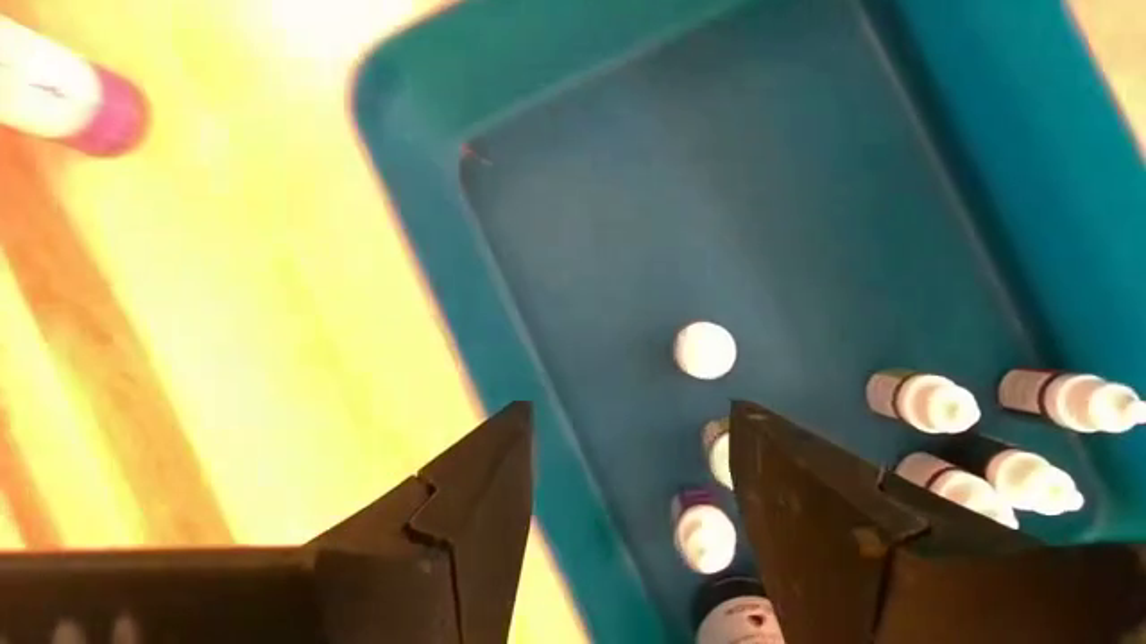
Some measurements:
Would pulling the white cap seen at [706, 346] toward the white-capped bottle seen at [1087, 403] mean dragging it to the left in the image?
no
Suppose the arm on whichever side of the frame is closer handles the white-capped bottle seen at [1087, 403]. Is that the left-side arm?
no
